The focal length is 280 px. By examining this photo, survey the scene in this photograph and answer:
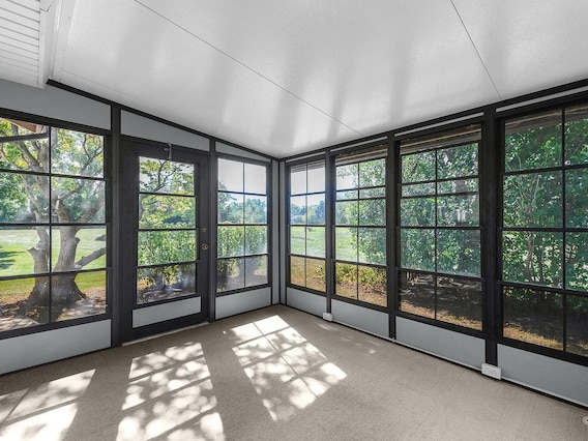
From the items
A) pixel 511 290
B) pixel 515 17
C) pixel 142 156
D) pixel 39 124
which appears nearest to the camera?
pixel 515 17

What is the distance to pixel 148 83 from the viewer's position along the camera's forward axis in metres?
2.77

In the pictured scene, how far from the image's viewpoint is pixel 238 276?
14.3 ft

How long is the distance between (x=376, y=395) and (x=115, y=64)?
3.53 metres

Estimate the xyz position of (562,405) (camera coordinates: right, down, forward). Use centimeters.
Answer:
(204, 140, 206)

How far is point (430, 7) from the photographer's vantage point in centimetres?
152

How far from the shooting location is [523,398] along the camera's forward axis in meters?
2.16

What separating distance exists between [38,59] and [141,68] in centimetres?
74

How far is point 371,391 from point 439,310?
117 centimetres

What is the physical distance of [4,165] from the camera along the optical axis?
9.01 feet

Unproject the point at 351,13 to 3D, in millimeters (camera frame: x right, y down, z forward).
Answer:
(337, -1202, 1637)

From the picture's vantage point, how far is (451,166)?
2.83 metres

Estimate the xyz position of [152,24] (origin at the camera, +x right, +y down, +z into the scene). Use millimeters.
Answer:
(-957, -1334, 1974)

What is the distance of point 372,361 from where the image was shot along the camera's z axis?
110 inches

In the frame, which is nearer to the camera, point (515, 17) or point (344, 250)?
point (515, 17)

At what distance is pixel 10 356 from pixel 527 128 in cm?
506

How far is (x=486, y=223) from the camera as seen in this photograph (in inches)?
100

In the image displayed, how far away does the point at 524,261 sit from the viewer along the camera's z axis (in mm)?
2389

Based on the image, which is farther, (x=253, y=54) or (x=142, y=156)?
(x=142, y=156)

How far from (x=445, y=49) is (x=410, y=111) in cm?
96

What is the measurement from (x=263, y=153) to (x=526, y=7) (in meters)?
3.64

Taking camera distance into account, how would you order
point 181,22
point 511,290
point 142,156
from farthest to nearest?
point 142,156
point 511,290
point 181,22

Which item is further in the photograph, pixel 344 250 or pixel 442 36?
pixel 344 250
